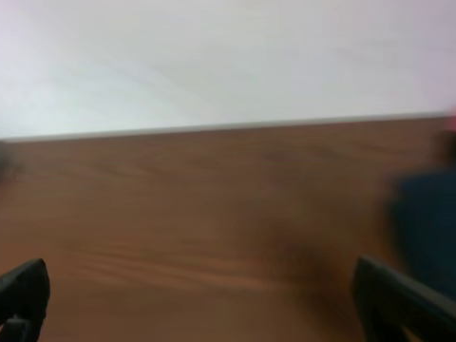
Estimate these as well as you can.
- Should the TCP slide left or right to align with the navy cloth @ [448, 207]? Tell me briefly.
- Relative to the end effector, the navy cloth @ [448, 207] falls on the right.
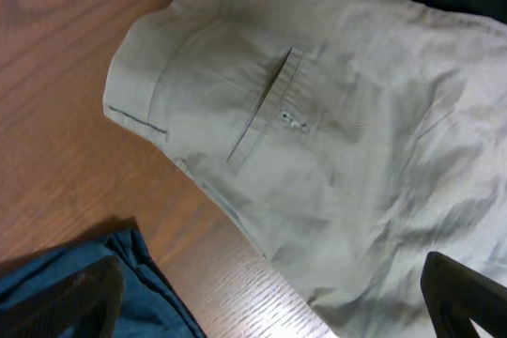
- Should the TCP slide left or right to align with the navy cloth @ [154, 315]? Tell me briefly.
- Relative to the end effector, the navy cloth @ [154, 315] falls on the left.
